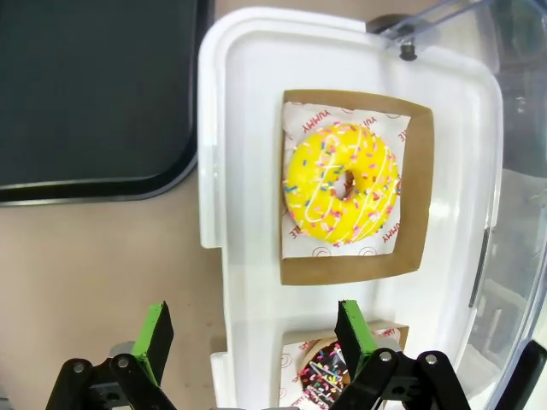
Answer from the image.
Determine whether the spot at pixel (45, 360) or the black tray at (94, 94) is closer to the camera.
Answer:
the black tray at (94, 94)
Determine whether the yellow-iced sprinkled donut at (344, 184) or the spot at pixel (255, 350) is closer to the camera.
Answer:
the yellow-iced sprinkled donut at (344, 184)
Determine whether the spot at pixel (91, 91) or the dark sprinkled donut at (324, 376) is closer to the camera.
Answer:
the spot at pixel (91, 91)
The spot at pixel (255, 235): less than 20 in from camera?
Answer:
yes
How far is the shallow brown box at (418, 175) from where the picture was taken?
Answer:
249 mm
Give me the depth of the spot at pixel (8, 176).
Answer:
201 mm
